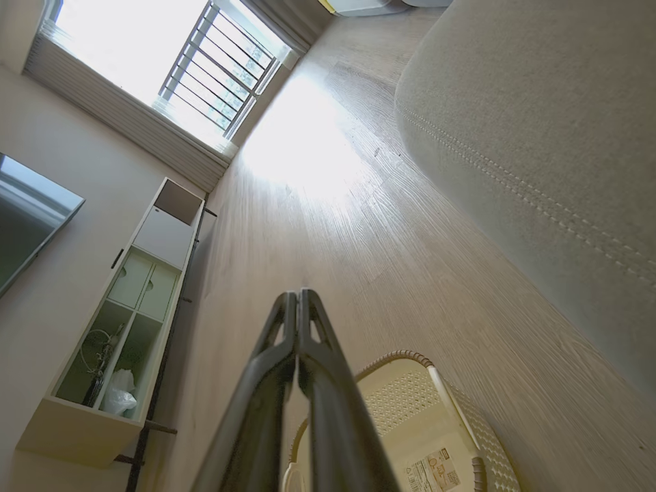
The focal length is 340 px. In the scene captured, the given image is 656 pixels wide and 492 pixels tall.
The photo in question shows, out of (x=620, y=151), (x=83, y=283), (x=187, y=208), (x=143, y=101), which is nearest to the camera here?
(x=620, y=151)

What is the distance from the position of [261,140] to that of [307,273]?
196.0 cm

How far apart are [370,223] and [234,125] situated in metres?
2.90

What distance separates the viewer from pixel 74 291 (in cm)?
167.2

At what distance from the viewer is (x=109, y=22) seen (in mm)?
2691

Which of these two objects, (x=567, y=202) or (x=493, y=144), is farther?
(x=493, y=144)

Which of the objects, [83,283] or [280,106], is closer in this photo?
[83,283]

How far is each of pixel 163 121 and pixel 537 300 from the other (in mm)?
3342

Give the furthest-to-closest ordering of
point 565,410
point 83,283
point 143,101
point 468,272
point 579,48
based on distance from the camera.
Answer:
point 143,101 > point 83,283 > point 468,272 > point 565,410 > point 579,48

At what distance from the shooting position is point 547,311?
1.688 feet

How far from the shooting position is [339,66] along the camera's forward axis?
192.8cm

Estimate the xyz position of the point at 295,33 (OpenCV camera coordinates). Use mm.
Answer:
(-284, -1857, 2919)

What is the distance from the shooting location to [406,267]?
2.525 feet

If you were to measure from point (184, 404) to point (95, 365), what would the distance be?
0.42 metres

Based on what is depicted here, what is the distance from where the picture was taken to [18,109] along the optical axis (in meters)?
2.32

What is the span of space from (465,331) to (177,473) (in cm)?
114.9

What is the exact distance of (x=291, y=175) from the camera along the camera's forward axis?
66.90 inches

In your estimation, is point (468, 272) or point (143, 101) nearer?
point (468, 272)

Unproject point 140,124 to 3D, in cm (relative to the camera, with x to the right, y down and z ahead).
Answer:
(-175.9, -114.7, 300.3)

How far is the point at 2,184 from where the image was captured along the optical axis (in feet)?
5.59

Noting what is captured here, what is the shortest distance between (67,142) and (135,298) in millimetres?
1830

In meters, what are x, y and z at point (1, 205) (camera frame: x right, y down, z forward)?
(-1.754, -0.219, 1.617)

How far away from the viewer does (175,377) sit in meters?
1.61
